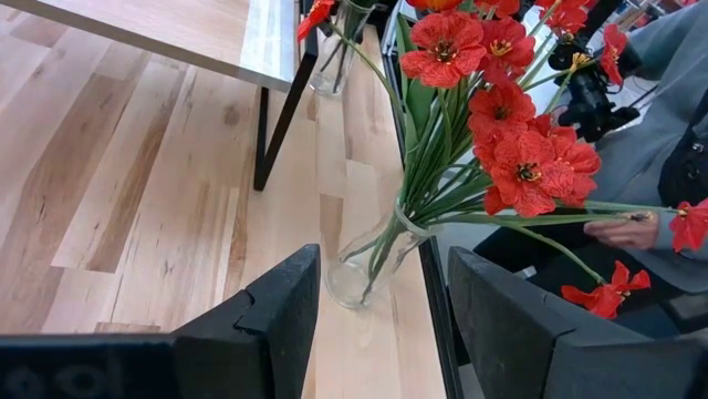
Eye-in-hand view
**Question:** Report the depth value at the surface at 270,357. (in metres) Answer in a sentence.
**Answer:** The z-distance from the camera to the surface at 270,357 is 0.060 m.

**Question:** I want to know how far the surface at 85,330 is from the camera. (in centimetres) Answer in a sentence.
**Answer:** Along the camera's viewing axis, the surface at 85,330 is 26.5 cm out.

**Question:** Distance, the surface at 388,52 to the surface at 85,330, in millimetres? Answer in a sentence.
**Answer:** In the real scene, the surface at 388,52 and the surface at 85,330 are separated by 661 mm, point to point.

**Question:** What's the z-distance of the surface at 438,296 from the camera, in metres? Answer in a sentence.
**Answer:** Along the camera's viewing axis, the surface at 438,296 is 0.425 m out.

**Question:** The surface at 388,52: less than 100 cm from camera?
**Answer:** yes

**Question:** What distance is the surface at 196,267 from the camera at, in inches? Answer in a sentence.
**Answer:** From the viewpoint of this photo, the surface at 196,267 is 12.9 in away.

